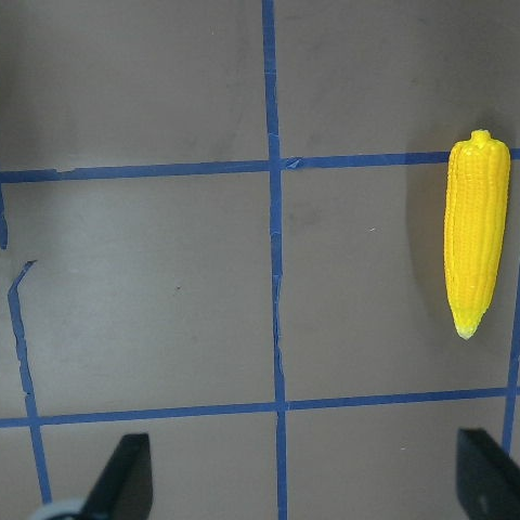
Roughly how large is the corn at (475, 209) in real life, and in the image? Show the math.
Physical size ≈ 18.9 cm
Opposite edges: (465, 338), (482, 130)
Size in pixels = √((482 − 465)² + (338 − 130)²) = 209 px
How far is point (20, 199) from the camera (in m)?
0.443
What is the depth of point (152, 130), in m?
0.433
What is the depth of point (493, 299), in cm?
49.1
